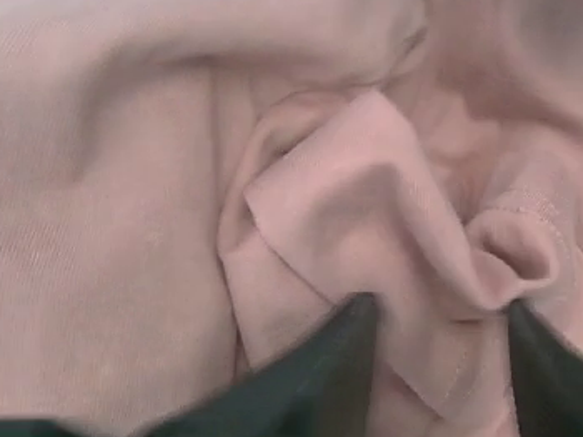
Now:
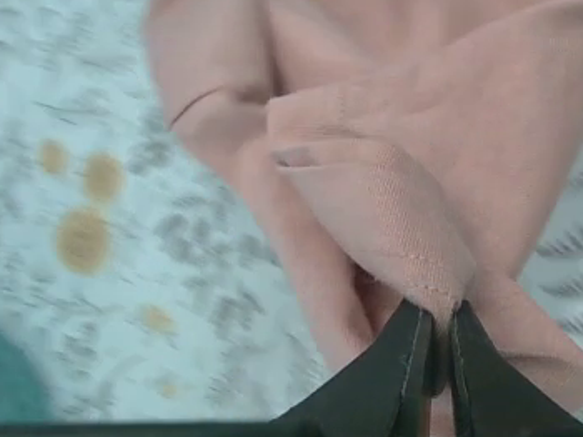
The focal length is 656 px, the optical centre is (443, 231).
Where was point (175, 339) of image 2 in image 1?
out of view
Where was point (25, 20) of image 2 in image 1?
out of view
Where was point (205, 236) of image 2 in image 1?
out of view
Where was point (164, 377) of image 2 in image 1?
out of view
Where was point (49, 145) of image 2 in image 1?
out of view
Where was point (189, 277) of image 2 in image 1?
out of view
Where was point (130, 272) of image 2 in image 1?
out of view
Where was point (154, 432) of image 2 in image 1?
on the gripper
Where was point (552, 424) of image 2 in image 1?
on the gripper
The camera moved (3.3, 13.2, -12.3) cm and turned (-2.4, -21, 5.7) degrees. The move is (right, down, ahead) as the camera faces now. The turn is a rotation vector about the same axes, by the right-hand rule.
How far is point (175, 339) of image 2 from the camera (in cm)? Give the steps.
Same point in image 1: out of view, so can't triangulate
Depth ~ 37.3 cm
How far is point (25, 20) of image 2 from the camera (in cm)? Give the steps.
Same point in image 1: out of view, so can't triangulate
Depth ~ 39.5 cm
